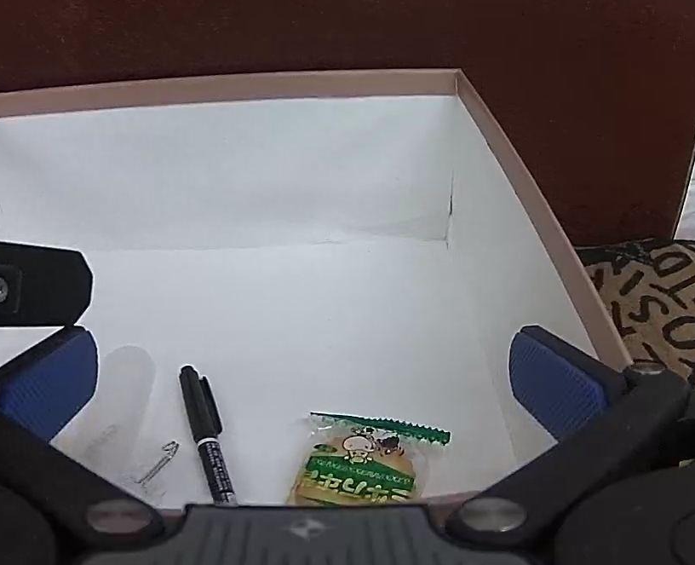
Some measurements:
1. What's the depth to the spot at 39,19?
32 cm
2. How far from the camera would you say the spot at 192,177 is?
37 cm
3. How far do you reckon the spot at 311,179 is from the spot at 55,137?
16 cm
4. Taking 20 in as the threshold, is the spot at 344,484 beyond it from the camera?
no
